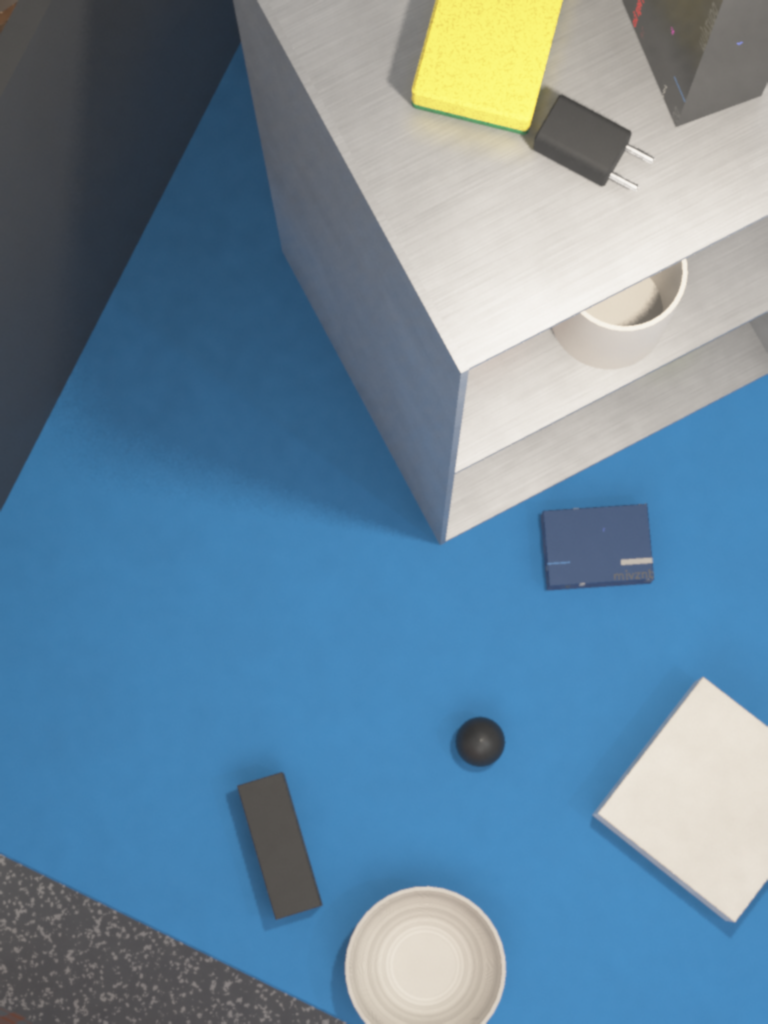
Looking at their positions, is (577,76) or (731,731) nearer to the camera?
(577,76)

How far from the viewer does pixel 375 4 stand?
3.862ft

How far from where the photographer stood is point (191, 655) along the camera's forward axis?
5.722 ft

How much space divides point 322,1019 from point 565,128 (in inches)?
57.87

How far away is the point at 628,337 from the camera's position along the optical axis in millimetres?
1370

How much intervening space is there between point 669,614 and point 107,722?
0.50 metres

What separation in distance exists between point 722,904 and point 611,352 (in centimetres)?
51.4

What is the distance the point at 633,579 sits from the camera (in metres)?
1.72

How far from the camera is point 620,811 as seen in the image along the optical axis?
5.472 ft

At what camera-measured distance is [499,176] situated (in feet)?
3.80

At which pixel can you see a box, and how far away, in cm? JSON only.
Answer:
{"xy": [700, 800], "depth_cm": 166.9}

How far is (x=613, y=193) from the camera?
3.792 feet

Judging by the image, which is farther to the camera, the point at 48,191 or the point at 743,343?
the point at 743,343

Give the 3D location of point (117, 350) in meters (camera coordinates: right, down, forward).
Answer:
(-0.238, -0.144, 1.792)

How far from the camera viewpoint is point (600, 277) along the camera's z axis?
3.764 feet

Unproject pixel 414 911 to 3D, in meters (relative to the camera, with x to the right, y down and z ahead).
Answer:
(0.026, 0.337, 1.691)

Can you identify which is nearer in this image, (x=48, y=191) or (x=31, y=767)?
(x=48, y=191)

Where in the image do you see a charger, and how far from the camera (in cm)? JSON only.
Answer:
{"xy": [586, 142], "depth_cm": 113.5}

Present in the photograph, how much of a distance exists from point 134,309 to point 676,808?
64.7cm
